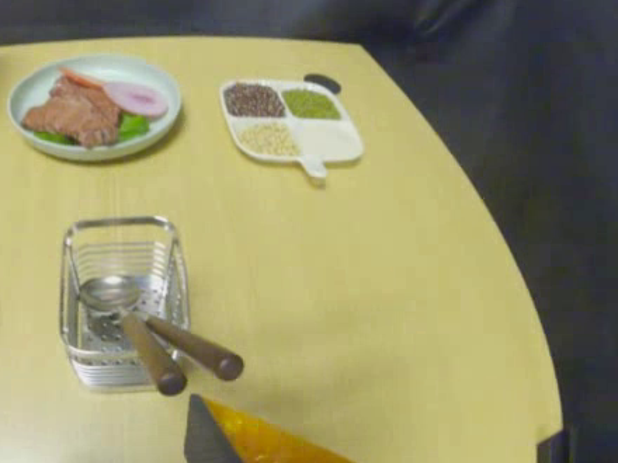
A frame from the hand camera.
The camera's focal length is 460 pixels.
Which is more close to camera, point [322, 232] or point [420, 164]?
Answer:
Point [322, 232]
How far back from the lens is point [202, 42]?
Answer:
704 mm
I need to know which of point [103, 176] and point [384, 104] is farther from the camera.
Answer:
Point [384, 104]
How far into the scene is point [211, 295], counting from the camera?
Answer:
388 mm
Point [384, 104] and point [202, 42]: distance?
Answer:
318 mm
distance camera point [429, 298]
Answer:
456 mm
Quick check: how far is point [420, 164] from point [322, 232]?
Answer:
217 mm
